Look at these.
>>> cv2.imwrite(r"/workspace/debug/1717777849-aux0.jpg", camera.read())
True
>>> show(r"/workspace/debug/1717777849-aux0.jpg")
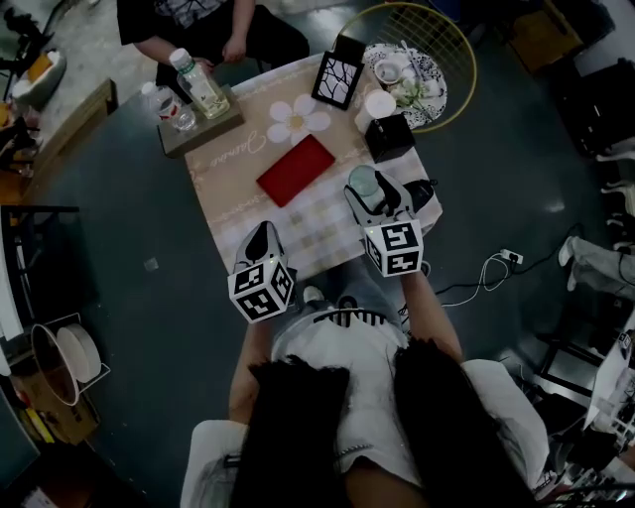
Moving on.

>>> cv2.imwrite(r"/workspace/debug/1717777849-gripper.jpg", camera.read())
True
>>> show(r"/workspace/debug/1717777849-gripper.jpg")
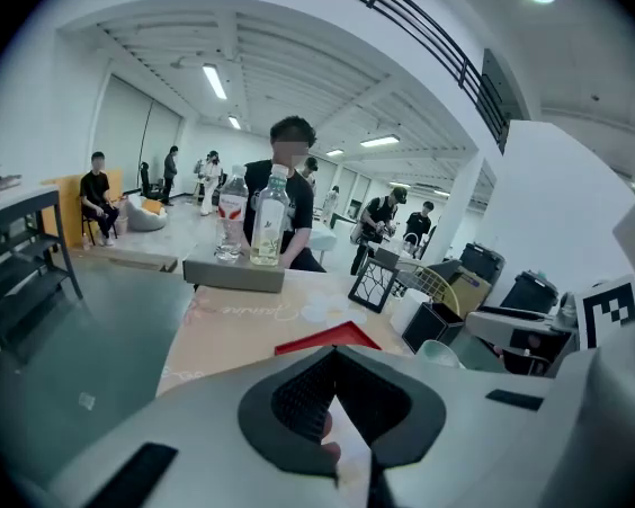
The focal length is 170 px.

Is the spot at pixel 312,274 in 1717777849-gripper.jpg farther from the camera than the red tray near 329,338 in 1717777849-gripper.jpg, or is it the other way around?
The spot at pixel 312,274 in 1717777849-gripper.jpg

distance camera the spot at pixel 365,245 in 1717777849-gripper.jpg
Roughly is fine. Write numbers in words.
Two hundred twenty-five centimetres

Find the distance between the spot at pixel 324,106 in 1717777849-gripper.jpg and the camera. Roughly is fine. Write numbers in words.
Two hundred sixty-six centimetres

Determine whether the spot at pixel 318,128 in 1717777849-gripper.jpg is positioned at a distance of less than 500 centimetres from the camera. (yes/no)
Yes

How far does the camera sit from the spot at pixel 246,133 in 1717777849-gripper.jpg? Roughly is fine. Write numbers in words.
Four hundred thirty-eight centimetres

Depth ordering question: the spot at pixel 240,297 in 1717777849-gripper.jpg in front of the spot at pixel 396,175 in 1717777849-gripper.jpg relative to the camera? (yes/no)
Yes

